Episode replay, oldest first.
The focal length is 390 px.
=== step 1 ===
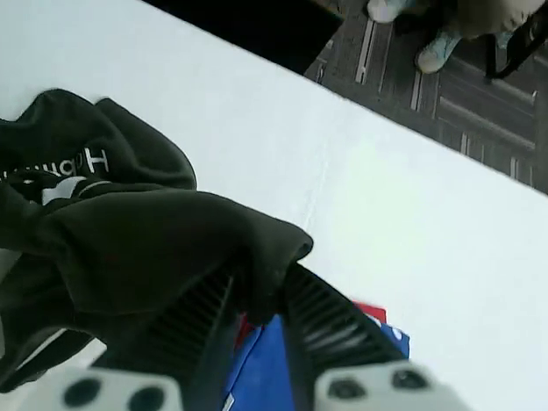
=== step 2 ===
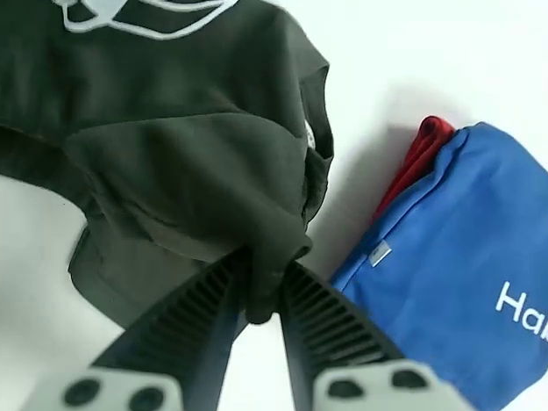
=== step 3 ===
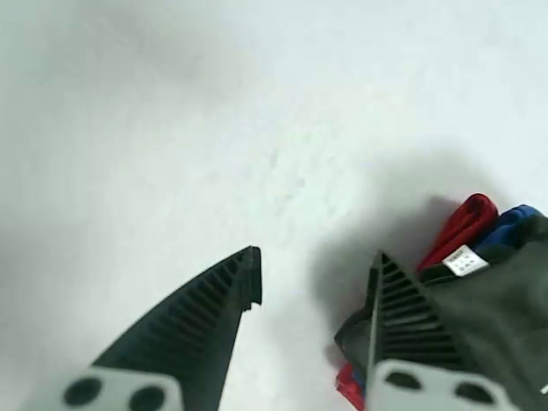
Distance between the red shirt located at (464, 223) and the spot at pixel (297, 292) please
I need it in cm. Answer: roughly 11.6 cm
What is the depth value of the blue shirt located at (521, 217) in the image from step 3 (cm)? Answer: The blue shirt located at (521, 217) in the image from step 3 sits about 21.8 cm away.
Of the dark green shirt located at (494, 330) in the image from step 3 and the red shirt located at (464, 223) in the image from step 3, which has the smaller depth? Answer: I'd say the dark green shirt.
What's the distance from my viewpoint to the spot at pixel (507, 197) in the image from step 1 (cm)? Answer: The spot at pixel (507, 197) in the image from step 1 sits about 46.0 cm away.
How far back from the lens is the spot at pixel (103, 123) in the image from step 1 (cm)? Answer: Around 32.9 cm.
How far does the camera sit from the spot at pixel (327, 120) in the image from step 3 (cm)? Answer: Somewhere near 26.0 cm.
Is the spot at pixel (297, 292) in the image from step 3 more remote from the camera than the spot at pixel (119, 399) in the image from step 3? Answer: Yes.
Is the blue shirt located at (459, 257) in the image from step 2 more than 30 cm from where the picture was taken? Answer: No.
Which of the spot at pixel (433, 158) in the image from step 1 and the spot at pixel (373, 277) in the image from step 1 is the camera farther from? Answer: The spot at pixel (433, 158) in the image from step 1 is farther.
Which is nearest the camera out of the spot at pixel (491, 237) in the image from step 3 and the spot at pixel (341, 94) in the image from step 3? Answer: The spot at pixel (491, 237) in the image from step 3, I think.
